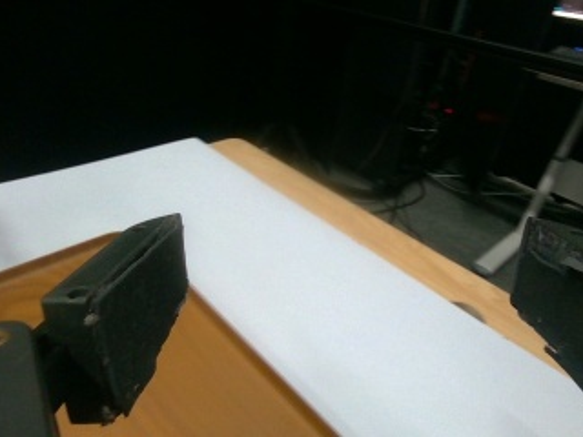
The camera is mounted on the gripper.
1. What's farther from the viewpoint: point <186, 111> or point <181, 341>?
point <186, 111>
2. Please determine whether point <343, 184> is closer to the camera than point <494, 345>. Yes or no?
no
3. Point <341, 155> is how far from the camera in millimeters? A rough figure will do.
~1811 mm
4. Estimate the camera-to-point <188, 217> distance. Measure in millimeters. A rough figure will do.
~540 mm
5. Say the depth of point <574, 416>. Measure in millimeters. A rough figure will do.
~341 mm
